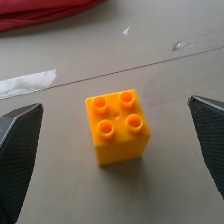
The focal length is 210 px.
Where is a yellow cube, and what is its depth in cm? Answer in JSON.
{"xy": [116, 126], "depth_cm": 12.0}
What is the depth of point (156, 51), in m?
0.21
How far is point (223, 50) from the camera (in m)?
0.21
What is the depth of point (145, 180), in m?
0.14
